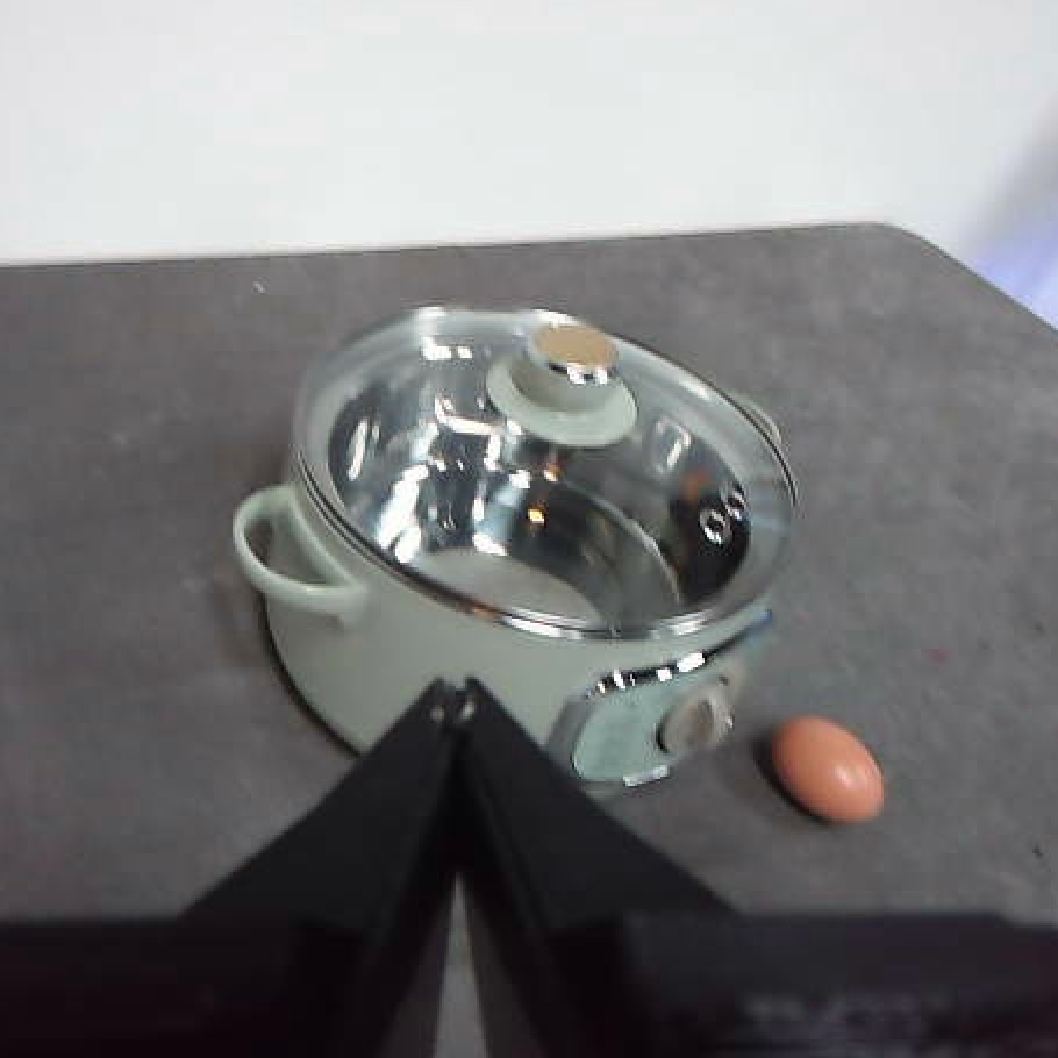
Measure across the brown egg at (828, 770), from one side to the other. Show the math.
Physical size ≈ 4.4 cm
Opposite edges: (798, 801), (859, 740)
Size in the image = √((859 - 798)² + (801 - 740)²) = 86 px
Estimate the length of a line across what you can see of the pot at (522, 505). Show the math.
Physical size ≈ 23.1 cm
Opposite edges: (248, 498), (770, 578)
Size in the image = √((770 - 248)² + (578 - 498)²) = 528 px
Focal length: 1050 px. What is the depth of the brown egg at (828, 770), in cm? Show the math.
Depth = focal length × physical size / size in the image = 1050 × 4.4 / 86 = 53.7 cm
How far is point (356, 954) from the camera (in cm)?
7.3
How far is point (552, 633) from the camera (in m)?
0.404
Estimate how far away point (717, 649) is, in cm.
43.8
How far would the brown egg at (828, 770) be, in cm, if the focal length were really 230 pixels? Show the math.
Depth = focal length × physical size / size in the image = 230 × 4.4 / 86 = 11.8 cm
